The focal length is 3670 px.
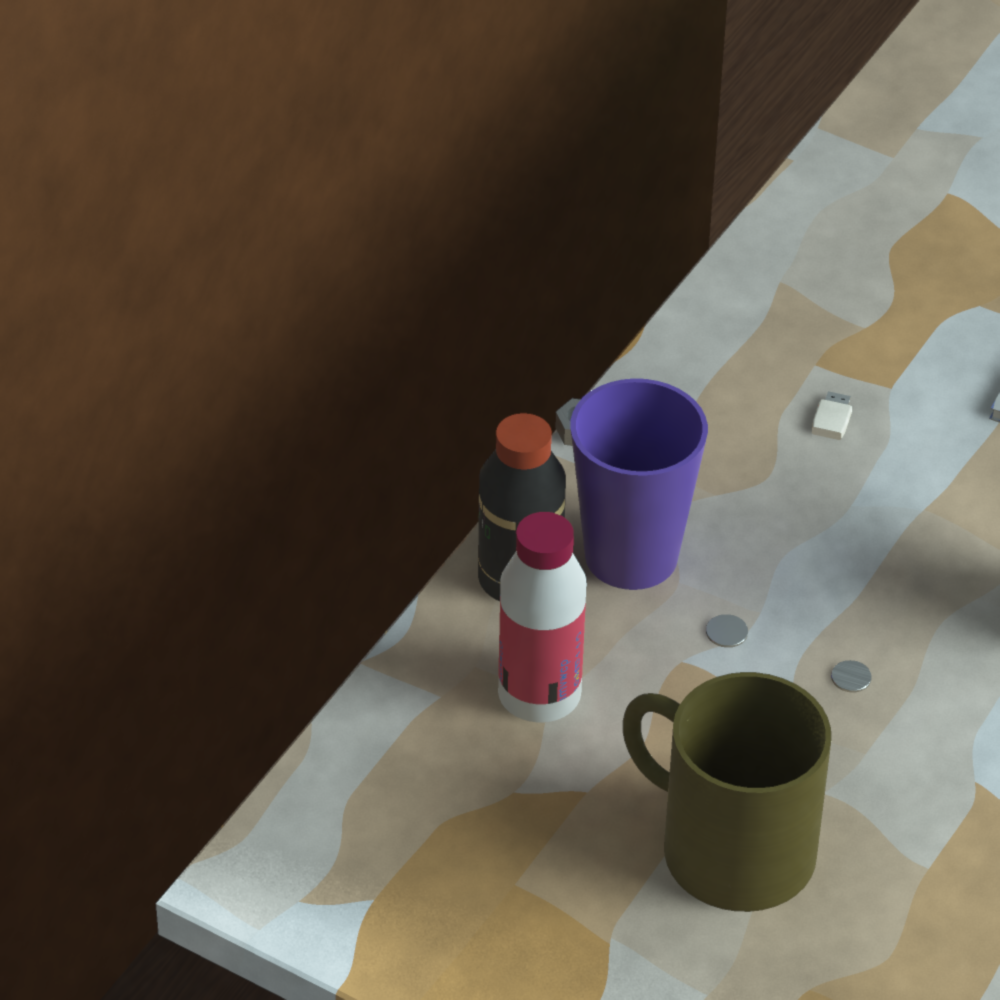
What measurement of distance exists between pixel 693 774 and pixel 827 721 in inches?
3.04

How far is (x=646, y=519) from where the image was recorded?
6.620ft

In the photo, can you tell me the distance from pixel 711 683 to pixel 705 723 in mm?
30

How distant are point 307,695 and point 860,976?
96.9 centimetres

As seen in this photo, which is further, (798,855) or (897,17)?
(897,17)

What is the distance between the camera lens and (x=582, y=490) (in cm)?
202.7

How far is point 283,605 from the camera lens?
8.798 ft

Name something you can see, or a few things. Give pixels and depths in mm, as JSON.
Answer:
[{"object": "mug", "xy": [728, 822], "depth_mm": 1861}, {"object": "bottle", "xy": [542, 622], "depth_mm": 1941}]

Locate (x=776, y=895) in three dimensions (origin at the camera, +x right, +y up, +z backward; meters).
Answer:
(0.144, -0.205, -1.907)

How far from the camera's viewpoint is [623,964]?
1.886m

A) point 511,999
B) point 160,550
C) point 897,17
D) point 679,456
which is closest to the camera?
point 511,999

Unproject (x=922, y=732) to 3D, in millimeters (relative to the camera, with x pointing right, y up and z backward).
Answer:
(230, -127, -1998)

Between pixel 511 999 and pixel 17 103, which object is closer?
pixel 511 999

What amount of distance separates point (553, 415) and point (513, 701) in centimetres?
104.1

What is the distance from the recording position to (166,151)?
2.251 m

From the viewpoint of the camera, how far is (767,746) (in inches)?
76.06

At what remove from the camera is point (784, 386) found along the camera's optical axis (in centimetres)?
218.5

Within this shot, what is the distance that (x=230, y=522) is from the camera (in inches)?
100.17
